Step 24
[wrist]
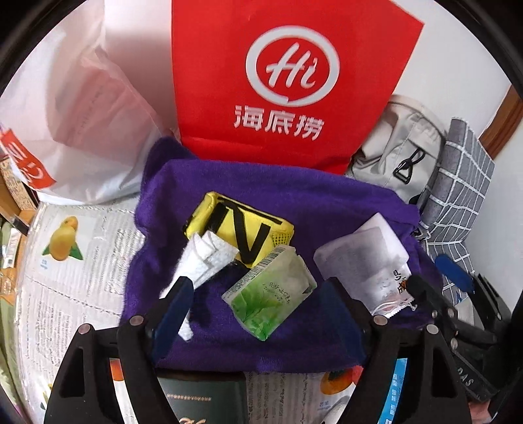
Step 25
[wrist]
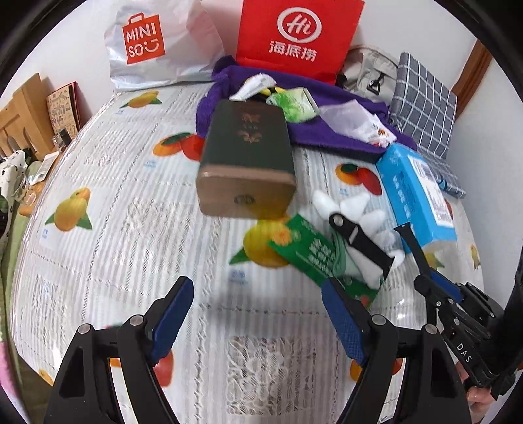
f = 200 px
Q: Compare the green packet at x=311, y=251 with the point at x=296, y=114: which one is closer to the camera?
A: the green packet at x=311, y=251
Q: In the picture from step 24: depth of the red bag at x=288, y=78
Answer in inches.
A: approx. 5.8in
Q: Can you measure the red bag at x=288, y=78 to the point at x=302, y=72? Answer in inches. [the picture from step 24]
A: approx. 0.6in
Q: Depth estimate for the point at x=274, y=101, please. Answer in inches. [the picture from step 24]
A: approx. 6.7in
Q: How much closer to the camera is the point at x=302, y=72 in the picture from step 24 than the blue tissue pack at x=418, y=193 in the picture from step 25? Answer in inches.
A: 2.1in
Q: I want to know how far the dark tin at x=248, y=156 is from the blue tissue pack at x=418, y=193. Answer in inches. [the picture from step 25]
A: approx. 8.5in
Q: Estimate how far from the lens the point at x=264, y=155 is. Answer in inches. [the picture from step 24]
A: approx. 9.2in
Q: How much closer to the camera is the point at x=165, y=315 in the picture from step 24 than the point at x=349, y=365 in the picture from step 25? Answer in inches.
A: 2.8in
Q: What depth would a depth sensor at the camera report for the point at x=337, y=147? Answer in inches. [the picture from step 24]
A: approx. 8.6in
